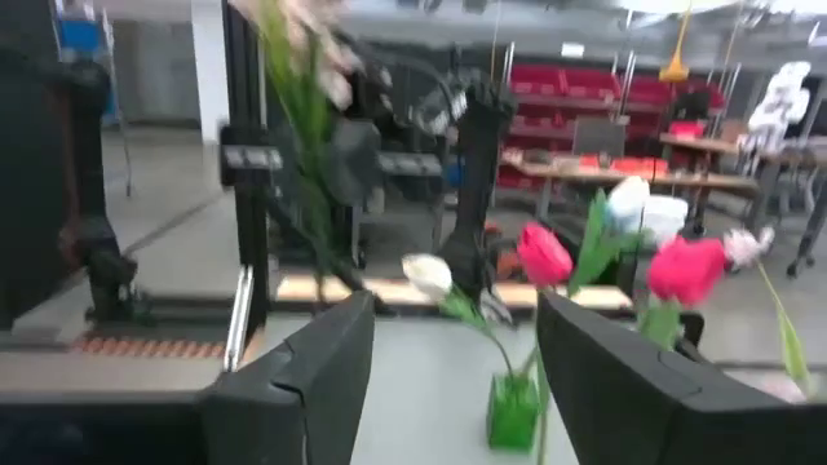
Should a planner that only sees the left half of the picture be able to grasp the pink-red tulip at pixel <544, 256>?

no

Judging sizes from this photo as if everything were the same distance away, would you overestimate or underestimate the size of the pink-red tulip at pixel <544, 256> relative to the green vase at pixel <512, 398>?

overestimate

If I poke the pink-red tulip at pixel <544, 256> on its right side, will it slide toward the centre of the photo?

yes

